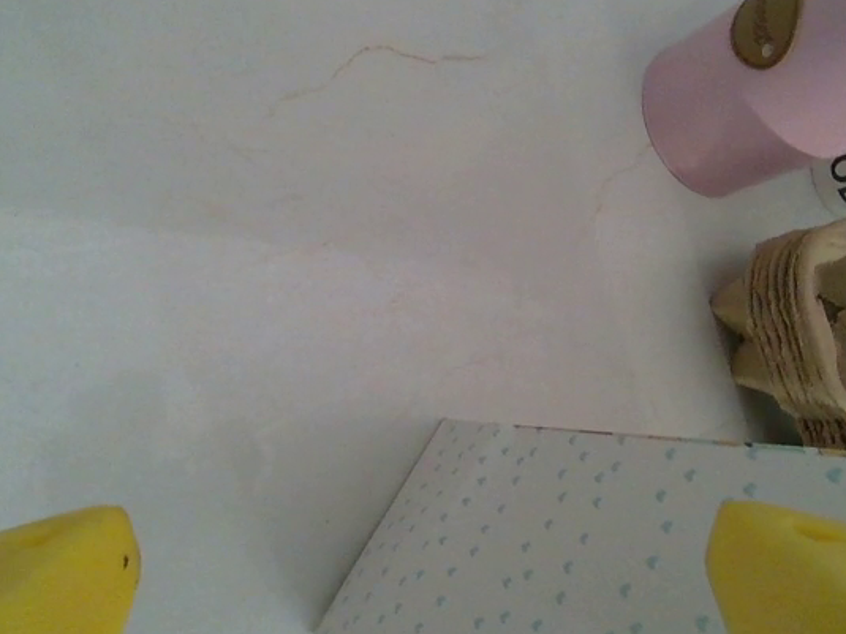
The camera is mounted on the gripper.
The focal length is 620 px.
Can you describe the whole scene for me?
The camera looks at a whitish surface with thin brownish veins or cracks and soft shadows across it. Along the right are a pink cylindrical object with a brown oval label, part of a white item with dark lettering, and a tan object with a ridged, corded look. A pale item printed with little hearts lies at the bottom, where the gripper's yellow fingertips show on either side.
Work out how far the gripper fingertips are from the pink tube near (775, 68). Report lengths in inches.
13
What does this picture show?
A pale, marble-like surface with a pink cylindrical object, a ridged tan object and a heart-patterned board or sheet on it, seen between two yellow gripper fingertips.
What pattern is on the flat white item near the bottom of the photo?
Small blue-green hearts
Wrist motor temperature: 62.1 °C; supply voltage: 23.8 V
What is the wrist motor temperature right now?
The wrist motor temperature is 62.1 °C.
